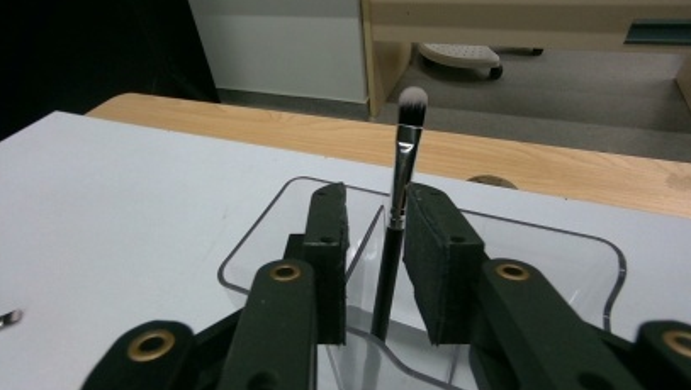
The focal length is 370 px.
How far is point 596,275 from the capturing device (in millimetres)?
127

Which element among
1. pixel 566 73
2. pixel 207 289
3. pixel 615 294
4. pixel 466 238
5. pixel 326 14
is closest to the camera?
pixel 466 238

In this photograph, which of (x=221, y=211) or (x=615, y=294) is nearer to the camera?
(x=615, y=294)

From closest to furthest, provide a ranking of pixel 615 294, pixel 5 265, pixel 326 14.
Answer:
1. pixel 615 294
2. pixel 5 265
3. pixel 326 14

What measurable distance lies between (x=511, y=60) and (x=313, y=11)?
106.1cm

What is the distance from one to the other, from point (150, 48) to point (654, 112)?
1.92m

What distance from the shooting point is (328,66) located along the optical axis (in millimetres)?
1469

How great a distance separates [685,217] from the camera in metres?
0.25

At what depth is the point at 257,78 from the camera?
5.334ft

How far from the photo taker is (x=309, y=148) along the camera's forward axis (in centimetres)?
39.6

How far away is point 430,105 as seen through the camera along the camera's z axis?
1.58m

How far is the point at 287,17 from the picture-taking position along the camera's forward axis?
1387 millimetres

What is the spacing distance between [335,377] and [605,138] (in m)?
1.51

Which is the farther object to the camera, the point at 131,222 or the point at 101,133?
the point at 101,133

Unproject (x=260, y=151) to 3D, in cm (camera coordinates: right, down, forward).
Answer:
(-8.4, -4.3, 36.5)

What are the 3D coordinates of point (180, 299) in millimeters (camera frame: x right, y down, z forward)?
(-110, 70, 246)

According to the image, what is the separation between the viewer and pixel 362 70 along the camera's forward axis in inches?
56.42

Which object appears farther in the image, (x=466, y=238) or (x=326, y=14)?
(x=326, y=14)

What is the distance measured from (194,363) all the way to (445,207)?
2.49 inches

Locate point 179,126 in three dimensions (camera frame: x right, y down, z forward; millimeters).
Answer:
(-210, -87, 463)

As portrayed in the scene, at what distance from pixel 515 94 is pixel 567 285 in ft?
5.39

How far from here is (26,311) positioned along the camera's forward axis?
25.2 centimetres

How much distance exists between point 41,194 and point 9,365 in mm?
188
